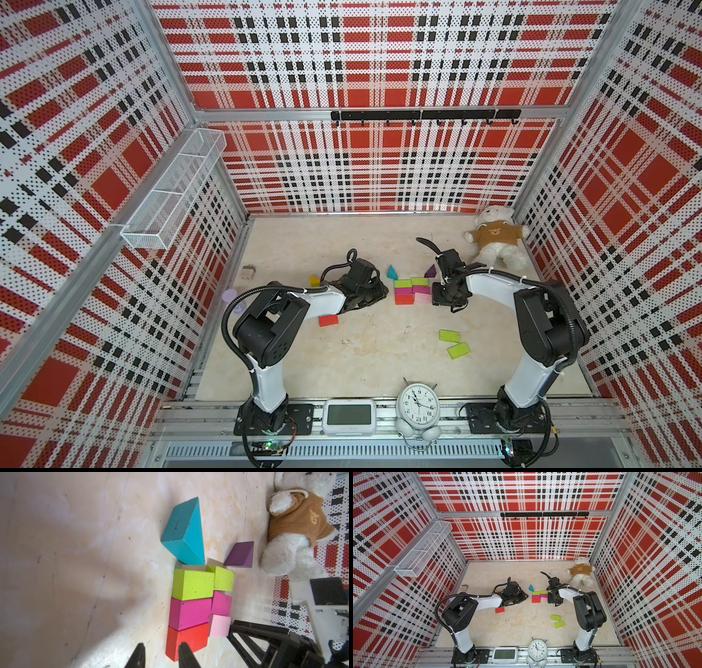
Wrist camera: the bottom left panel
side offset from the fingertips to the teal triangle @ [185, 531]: 2 centimetres to the right
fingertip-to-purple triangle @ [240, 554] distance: 19 centimetres
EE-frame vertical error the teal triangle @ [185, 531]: 7 centimetres up
